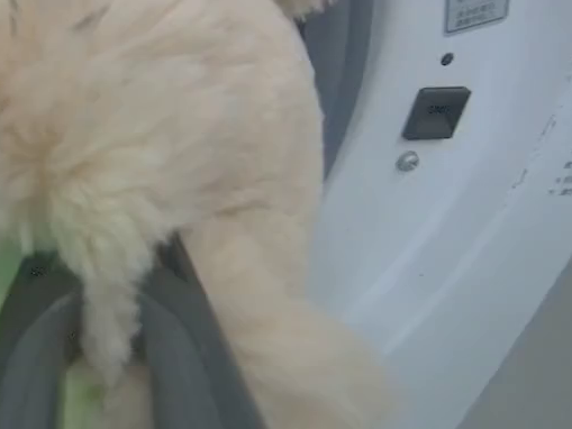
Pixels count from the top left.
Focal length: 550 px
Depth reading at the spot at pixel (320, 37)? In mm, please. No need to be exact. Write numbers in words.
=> One hundred ninety-three millimetres
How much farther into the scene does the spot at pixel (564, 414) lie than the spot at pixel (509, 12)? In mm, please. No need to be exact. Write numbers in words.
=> Five hundred seventy-nine millimetres
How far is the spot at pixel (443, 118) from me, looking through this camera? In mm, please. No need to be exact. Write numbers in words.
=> Two hundred forty-two millimetres
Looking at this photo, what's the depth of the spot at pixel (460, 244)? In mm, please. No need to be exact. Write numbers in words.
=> Two hundred seventy-five millimetres
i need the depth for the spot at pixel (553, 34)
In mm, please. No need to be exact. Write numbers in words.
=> Two hundred twenty-five millimetres
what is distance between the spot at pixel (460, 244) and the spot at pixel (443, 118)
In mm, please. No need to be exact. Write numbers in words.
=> Sixty-two millimetres
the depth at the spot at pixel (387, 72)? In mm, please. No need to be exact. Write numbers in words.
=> Two hundred eighteen millimetres
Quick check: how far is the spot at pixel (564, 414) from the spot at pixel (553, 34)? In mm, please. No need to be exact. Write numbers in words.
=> Six hundred ninety-five millimetres
